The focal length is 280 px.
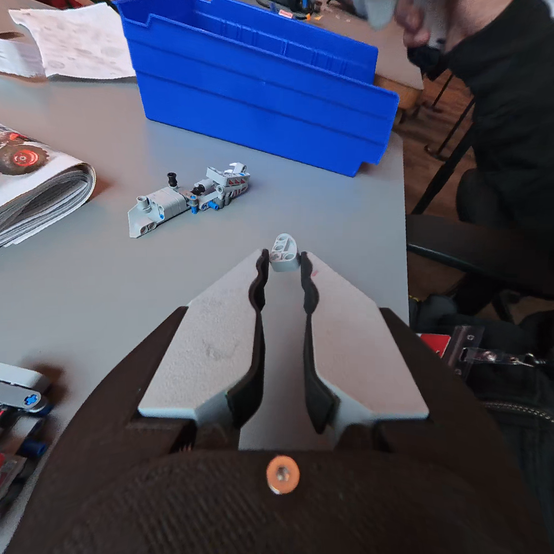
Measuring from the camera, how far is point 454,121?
2.925 metres

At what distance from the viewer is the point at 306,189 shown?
1.055ft

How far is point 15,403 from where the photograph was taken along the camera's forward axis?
129 mm

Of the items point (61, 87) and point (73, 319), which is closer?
point (73, 319)

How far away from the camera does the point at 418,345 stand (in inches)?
3.12

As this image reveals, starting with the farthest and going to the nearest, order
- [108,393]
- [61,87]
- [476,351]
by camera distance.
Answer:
[61,87] → [476,351] → [108,393]

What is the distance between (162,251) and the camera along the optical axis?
0.222 metres

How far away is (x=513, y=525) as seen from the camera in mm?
46

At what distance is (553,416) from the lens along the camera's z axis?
0.159 m

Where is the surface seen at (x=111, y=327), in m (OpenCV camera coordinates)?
(-0.102, 0.031, 0.177)

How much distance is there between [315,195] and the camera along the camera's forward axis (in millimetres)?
318

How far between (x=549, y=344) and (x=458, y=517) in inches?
10.32

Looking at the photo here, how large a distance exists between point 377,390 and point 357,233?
0.791 feet

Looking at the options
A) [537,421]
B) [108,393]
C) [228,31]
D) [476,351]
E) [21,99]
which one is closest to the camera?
[108,393]

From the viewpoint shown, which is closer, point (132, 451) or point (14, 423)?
point (132, 451)

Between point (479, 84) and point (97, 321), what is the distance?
0.396 meters

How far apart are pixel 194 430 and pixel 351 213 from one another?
287mm

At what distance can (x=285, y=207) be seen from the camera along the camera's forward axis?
0.957 ft

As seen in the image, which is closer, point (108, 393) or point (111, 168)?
point (108, 393)

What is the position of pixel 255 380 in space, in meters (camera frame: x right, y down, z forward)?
(-0.006, 0.027, 0.074)

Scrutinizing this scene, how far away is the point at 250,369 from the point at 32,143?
0.875ft

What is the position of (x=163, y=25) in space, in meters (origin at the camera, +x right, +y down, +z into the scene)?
(-0.104, -0.231, 0.263)

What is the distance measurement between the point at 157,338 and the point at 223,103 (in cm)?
31.1
